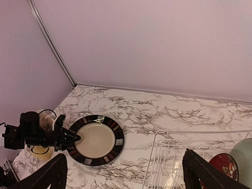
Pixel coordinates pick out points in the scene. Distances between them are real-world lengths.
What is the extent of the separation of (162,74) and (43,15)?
775 millimetres

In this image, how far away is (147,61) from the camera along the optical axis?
56.0cm

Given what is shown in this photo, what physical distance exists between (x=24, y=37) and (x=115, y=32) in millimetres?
585

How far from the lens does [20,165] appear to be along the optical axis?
1.687 ft

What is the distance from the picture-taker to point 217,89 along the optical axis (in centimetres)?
46.9

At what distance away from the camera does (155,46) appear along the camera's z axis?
1.621 feet

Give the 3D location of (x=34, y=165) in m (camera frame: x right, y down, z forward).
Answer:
(-0.424, 0.345, 0.497)

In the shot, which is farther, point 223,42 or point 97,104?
point 97,104

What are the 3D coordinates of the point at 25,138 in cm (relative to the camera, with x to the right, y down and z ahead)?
(-31.7, 14.8, 34.9)

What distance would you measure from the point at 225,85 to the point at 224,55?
134 mm

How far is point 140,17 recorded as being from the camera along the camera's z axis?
439mm

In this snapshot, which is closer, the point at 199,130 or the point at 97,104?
the point at 199,130

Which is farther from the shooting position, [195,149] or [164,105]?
[164,105]

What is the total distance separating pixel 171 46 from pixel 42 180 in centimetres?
51.4

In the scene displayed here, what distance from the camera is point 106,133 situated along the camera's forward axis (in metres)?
0.53

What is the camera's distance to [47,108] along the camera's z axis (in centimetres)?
83.4

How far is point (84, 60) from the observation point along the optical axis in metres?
0.76
